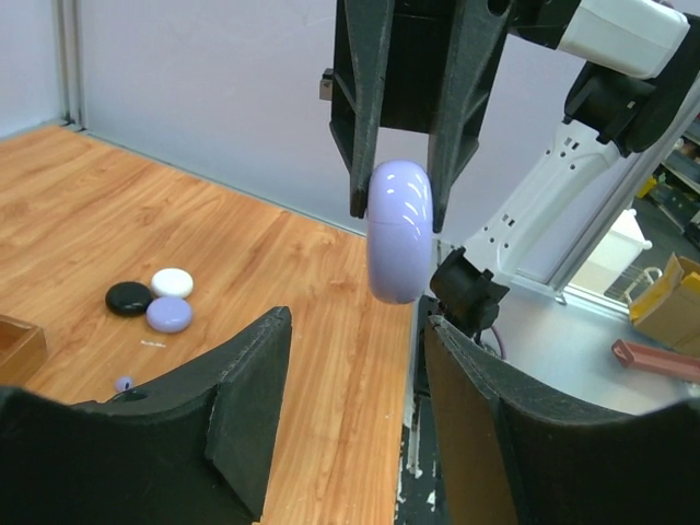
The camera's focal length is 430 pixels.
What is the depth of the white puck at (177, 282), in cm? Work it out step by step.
True size ≈ 4.8 cm
Endpoints: (151, 280), (192, 284)
Size in the image = √((192 - 151)² + (284 - 280)²) = 41 px
Depth = focal length × true size / size in the image = 430 × 4.8 / 41 = 50.3 cm
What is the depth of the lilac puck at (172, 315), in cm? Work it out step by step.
True size ≈ 4.8 cm
Endpoints: (147, 315), (191, 315)
Size in the image = 191 - 147 = 44 px
Depth = focal length × true size / size in the image = 430 × 4.8 / 44 = 46.9 cm
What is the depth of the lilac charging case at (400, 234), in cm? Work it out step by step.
True size ≈ 4.5 cm
Endpoints: (400, 161), (400, 303)
Size in the image = 303 - 161 = 142 px
Depth = focal length × true size / size in the image = 430 × 4.5 / 142 = 13.6 cm
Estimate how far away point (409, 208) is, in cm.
12.7
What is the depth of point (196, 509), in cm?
7.2
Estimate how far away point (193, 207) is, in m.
0.70
